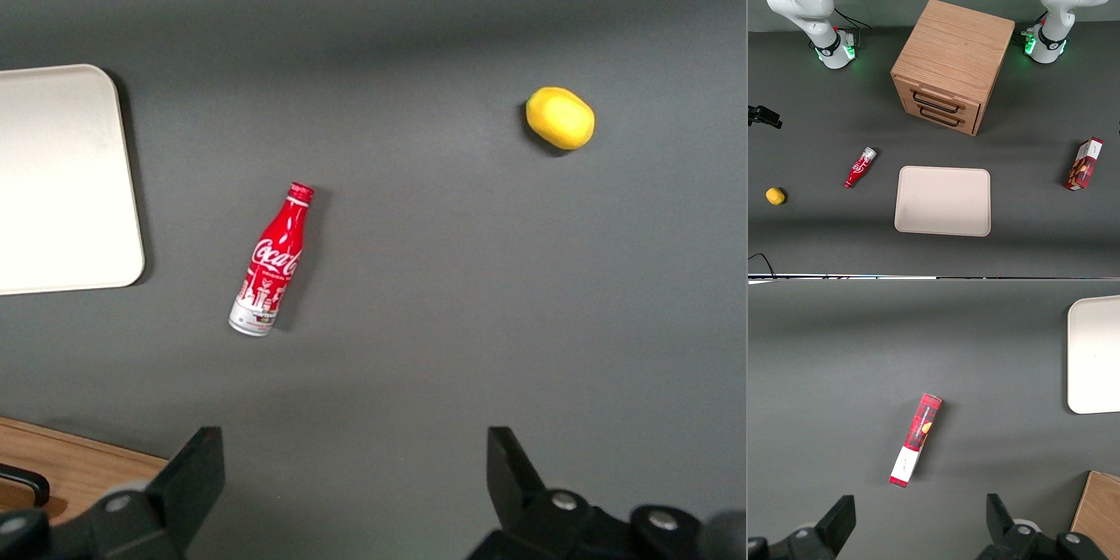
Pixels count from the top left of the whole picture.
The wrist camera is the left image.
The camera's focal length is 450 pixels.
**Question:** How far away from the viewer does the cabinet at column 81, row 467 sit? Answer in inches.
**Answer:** 22.3 in.

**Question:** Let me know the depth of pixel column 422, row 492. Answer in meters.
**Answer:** 0.619 m.

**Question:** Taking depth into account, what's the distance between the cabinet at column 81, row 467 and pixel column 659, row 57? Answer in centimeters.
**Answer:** 86.3 cm.

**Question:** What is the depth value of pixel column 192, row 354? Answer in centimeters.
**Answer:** 59.6 cm.

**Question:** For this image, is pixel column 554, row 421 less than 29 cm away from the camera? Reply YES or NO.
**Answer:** NO.

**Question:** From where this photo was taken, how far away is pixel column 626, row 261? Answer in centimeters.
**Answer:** 55.7 cm.

